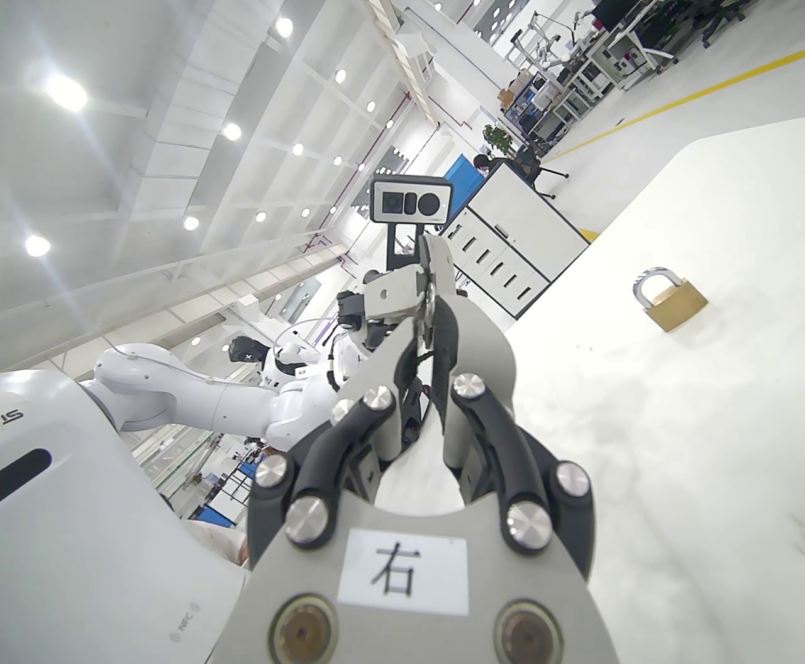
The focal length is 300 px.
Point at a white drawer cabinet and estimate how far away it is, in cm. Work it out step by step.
Location: (504, 244)
Edge pixels: (474, 282), (546, 201)
Span in the image = √((546 − 474)² + (282 − 201)²) = 108 px
Actual span ≈ 72.5 cm
Depth = focal length × actual span ÷ span in the image = 300 × 72.5 ÷ 108 = 201.4 cm
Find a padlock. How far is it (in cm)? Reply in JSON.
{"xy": [670, 300], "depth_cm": 26.7}
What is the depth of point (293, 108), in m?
3.95
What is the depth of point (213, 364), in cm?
533.6
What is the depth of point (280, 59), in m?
3.23
